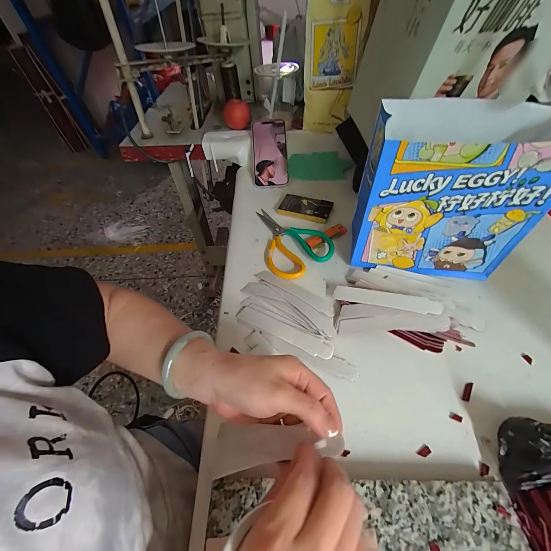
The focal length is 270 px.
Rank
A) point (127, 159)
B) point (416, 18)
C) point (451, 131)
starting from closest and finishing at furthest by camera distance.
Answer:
point (416, 18) < point (451, 131) < point (127, 159)

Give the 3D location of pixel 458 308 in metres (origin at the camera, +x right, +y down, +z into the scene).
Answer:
(0.261, 0.047, 0.390)

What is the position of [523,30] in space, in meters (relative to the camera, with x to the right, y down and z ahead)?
(0.279, -0.276, 0.308)

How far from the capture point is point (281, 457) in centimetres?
23.8

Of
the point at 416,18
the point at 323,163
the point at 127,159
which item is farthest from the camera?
the point at 127,159

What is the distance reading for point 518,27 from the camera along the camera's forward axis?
30.4 centimetres

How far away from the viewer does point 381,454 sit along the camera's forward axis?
0.297 meters

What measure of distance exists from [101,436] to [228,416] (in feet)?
0.335

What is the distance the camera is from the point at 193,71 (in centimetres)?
69.8

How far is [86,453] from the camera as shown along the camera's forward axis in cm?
19.6

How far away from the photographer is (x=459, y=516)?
0.246 metres

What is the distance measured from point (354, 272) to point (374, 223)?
0.091 m

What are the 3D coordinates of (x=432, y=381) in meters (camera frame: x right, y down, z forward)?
(0.193, 0.130, 0.336)

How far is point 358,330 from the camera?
375 mm

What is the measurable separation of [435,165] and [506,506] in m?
0.337

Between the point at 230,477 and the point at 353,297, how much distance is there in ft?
0.868

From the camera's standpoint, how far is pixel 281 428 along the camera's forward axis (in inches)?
9.83

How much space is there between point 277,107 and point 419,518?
31.13 inches

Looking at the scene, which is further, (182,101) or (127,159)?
(182,101)

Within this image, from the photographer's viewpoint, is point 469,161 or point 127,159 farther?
point 127,159

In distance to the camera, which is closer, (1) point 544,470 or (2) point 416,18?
(1) point 544,470

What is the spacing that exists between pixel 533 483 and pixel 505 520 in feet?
0.149

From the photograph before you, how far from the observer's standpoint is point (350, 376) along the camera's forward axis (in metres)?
0.348
